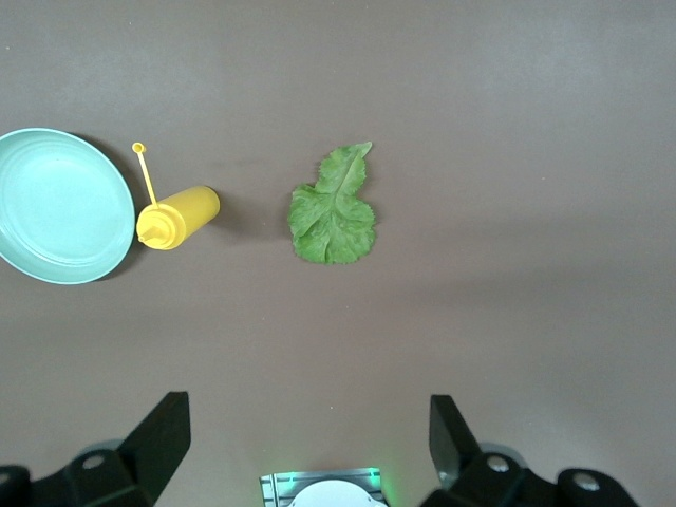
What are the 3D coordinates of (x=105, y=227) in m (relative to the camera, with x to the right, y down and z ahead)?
(-0.310, -0.037, 0.535)

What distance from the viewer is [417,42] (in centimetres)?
48.6

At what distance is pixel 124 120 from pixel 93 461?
50.2cm

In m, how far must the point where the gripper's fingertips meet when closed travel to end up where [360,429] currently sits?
0.528

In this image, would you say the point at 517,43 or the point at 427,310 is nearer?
the point at 517,43

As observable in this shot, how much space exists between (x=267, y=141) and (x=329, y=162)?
8.2 centimetres

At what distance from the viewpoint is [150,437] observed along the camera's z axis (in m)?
0.119

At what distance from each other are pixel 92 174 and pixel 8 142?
9.7 centimetres

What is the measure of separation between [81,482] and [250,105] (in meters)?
0.474

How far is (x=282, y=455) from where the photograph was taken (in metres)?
0.656

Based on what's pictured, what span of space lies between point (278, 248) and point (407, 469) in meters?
0.425

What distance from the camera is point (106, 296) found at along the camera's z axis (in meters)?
0.572

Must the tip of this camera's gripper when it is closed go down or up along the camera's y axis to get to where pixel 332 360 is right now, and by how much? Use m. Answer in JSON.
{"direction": "down", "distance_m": 0.097}

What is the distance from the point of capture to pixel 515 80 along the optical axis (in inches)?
19.68

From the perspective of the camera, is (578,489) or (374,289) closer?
(578,489)

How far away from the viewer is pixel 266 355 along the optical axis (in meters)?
0.603

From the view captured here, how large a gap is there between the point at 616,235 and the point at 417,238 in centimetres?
27.6

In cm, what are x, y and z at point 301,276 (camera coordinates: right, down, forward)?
(-5.4, 2.9, 56.9)

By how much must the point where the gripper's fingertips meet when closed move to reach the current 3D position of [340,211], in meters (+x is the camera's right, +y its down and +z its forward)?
(0.011, -0.116, 0.366)

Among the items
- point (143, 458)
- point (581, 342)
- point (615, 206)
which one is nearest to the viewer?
point (143, 458)

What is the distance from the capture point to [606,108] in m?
0.511

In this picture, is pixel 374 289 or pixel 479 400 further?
pixel 479 400

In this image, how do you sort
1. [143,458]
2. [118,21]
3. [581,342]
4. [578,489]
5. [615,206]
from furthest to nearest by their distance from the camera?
[581,342]
[615,206]
[118,21]
[143,458]
[578,489]

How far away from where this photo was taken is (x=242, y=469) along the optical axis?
2.172 feet

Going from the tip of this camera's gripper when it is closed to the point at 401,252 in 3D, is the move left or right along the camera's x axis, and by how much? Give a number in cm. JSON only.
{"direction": "right", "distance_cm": 9.5}

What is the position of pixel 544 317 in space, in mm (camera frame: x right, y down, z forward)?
(297, 90, 592)

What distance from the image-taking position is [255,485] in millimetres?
672
